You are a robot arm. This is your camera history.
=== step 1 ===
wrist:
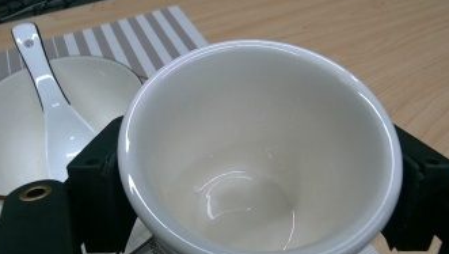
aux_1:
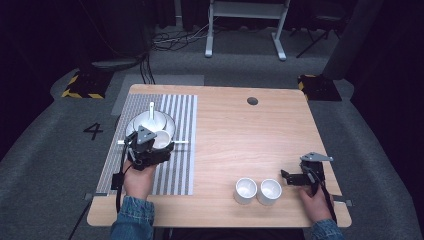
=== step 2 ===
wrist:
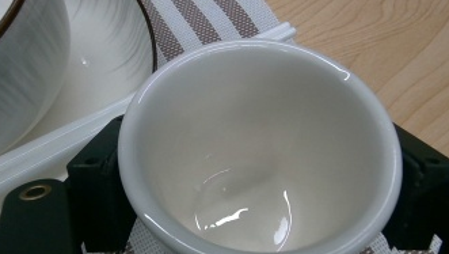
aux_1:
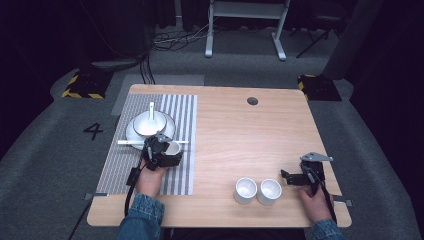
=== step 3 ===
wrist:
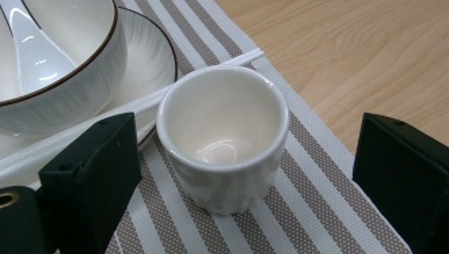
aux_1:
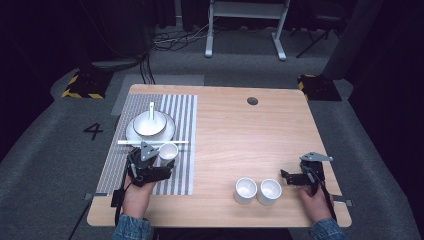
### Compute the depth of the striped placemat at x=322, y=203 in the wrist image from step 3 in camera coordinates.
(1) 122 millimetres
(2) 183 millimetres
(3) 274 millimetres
2

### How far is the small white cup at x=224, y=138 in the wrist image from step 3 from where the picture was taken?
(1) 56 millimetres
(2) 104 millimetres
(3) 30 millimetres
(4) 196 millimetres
4

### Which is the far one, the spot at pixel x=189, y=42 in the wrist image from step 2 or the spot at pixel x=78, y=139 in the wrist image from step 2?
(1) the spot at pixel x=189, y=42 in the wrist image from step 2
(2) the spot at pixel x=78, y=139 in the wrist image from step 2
1

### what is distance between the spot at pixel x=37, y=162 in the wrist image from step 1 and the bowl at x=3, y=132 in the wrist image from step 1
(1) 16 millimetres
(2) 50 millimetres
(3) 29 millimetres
3

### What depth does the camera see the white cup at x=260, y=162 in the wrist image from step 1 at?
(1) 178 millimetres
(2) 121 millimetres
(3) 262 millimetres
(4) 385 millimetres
2

